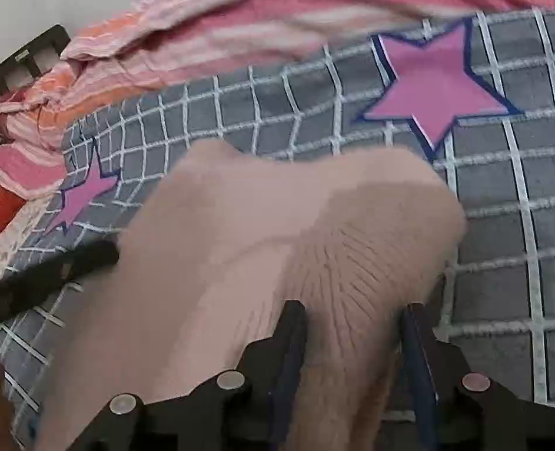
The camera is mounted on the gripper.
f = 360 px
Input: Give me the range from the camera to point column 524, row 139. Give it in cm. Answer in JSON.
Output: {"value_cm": 18.9}
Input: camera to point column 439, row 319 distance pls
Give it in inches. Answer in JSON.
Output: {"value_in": 5.9}
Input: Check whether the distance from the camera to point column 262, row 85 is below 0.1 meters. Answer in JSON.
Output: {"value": false}
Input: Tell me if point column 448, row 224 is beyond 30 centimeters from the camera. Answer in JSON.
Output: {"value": false}
